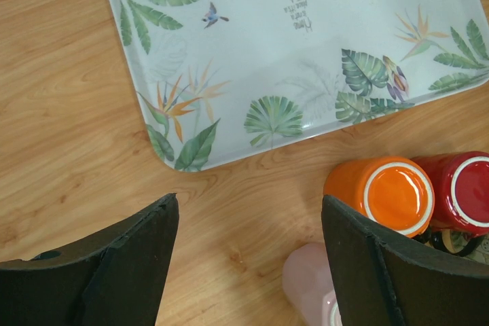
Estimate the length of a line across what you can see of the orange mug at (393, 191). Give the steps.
Real span ~ 10.5 cm
Opposite edges: (339, 164), (432, 211)
Apparent span = sqrt((432 - 339)**2 + (211 - 164)**2) = 104 px
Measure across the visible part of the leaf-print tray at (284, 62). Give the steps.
Real span ~ 42.2 cm
Opposite edges: (134, 85), (479, 85)
Apparent span = 479 - 134 = 345 px
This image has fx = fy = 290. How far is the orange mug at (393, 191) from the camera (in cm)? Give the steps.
Distance from the camera = focal length * real span / apparent span = 290 * 10.5 / 104 = 29.3 cm
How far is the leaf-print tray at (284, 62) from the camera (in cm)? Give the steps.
Distance from the camera = focal length * real span / apparent span = 290 * 42.2 / 345 = 35.5 cm
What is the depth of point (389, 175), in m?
0.280
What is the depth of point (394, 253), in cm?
7.8
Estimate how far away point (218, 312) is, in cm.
33.7
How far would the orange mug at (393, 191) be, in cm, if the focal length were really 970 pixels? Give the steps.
Distance from the camera = focal length * real span / apparent span = 970 * 10.5 / 104 = 97.9 cm
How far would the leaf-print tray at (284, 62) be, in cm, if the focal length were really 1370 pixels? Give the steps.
Distance from the camera = focal length * real span / apparent span = 1370 * 42.2 / 345 = 167.6 cm
